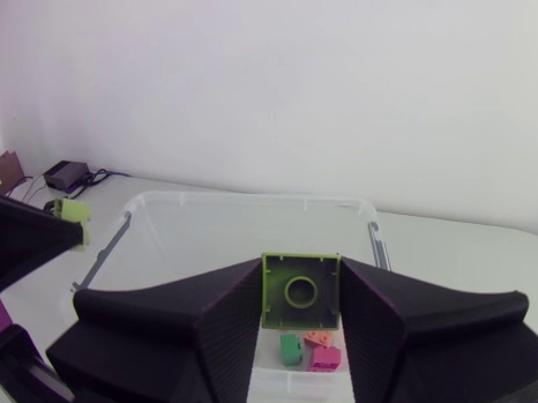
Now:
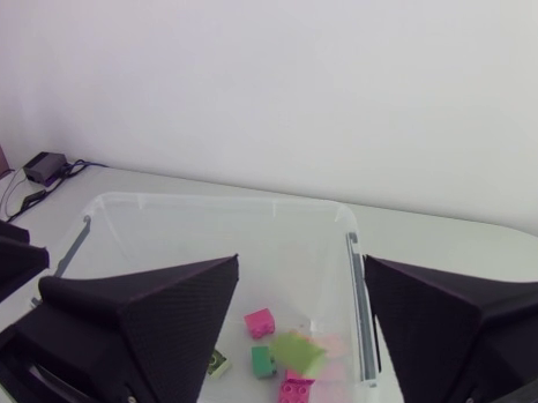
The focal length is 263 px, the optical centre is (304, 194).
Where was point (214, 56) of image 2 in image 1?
[239, 72]
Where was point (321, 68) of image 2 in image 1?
[339, 85]
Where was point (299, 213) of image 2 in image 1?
[327, 208]
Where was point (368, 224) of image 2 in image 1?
[384, 228]
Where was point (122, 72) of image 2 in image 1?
[149, 85]
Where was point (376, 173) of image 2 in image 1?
[390, 181]
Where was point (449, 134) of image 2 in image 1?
[456, 142]
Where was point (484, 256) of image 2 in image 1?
[492, 256]
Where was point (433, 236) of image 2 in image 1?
[444, 237]
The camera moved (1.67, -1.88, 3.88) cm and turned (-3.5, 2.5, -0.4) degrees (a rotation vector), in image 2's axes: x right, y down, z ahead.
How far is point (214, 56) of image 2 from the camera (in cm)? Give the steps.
Same point in image 1: (239, 72)
Lens distortion: too large to triangulate
Estimated depth ≈ 40.2 cm
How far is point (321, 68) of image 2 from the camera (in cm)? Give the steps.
Same point in image 1: (339, 85)
Lens distortion: too large to triangulate
Estimated depth ≈ 38.8 cm
